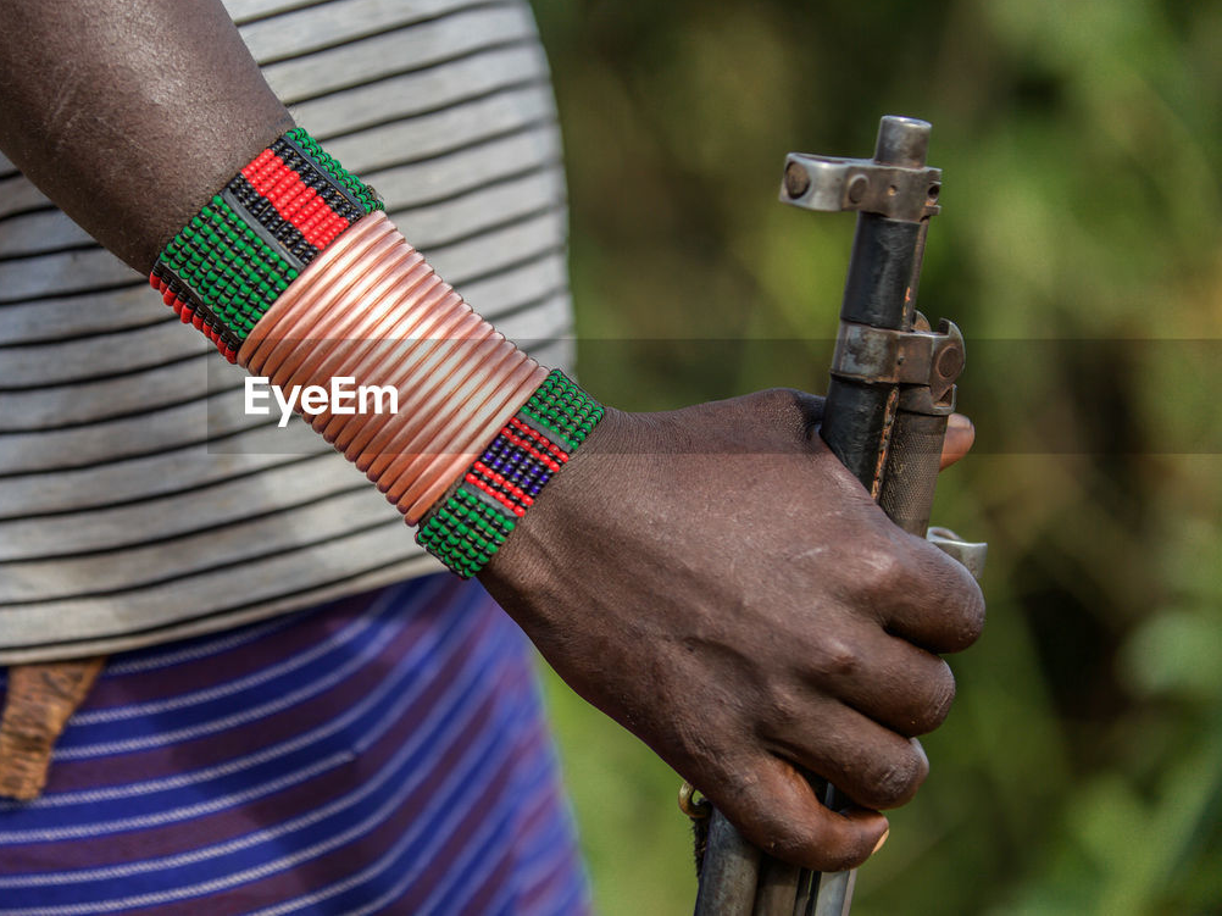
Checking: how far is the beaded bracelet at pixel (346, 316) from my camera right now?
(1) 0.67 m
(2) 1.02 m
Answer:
(1) 0.67 m
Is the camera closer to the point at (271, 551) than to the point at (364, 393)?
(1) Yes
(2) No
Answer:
(2) No
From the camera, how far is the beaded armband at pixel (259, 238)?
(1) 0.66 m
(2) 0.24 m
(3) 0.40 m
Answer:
(1) 0.66 m
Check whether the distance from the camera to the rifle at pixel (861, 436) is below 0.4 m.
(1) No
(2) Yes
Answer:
(1) No
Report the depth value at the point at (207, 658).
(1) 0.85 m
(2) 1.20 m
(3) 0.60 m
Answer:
(1) 0.85 m
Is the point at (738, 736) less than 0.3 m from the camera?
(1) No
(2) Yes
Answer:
(1) No
